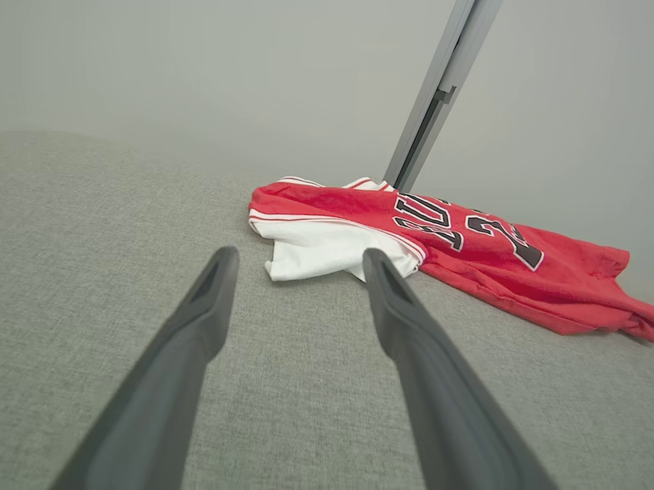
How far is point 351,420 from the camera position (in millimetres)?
178

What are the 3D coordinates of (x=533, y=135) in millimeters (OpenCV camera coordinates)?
(415, -222, 672)

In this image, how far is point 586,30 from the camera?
56.9cm

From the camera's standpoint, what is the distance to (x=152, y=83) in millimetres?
597

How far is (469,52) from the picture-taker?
23.28 inches

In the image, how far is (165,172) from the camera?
0.341 meters

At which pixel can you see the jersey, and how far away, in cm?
[490,273], 30.6 cm

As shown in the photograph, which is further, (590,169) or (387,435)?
(590,169)

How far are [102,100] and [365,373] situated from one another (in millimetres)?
714

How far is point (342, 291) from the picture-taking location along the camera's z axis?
25.4 centimetres

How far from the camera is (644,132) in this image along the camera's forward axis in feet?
2.184

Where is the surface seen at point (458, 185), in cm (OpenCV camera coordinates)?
(28.7, -13.1, 73.7)

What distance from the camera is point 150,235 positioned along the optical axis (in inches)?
9.77

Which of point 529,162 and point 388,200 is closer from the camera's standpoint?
point 388,200

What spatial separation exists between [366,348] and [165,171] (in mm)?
276

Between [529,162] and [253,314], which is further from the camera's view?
[529,162]

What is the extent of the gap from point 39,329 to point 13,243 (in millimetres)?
83

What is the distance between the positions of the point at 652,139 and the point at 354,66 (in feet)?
2.082
